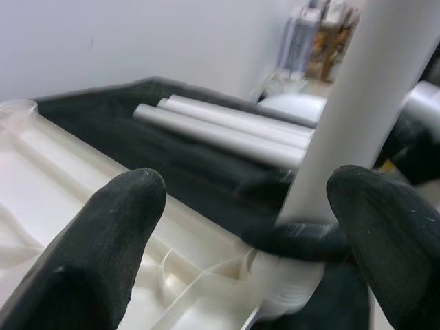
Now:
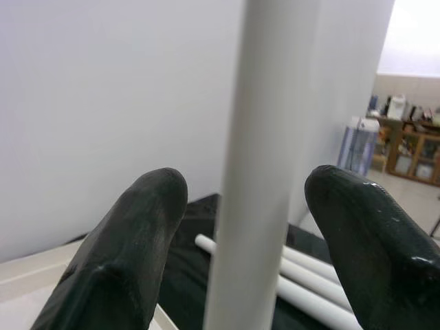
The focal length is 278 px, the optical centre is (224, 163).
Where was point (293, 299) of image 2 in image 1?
[242, 144]
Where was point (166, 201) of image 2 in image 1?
on the gripper
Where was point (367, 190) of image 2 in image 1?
on the gripper
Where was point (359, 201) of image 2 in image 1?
on the gripper
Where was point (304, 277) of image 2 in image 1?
[252, 130]
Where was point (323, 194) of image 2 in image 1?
on the gripper
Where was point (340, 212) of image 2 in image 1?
on the gripper
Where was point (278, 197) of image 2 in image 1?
moved
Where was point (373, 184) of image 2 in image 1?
on the gripper
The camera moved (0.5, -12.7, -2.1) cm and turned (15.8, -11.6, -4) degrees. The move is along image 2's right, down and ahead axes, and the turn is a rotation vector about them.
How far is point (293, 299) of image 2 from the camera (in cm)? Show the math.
Match in image 1: (242, 144)
Lens distortion: small
Corrected for the turn = (242, 144) rotated by (-15.8, 11.6, 4) degrees = (300, 226)
Shift in y = 226 - 299 = -73 px
Pixels from centre = 226 - 163 = 63 px
Depth = (focal length * move down - pixels from centre * move ahead) / shift = (278 * (-12.7) - 63 * (-2.1)) / (-73) = (-3530.6 - (-132.3)) / (-73) = -3398.3 / (-73) = 46.6 cm
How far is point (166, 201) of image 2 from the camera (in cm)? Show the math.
Match in image 1: it moves with the camera, so can't triangulate
Depth by eye ~ 8.2 cm
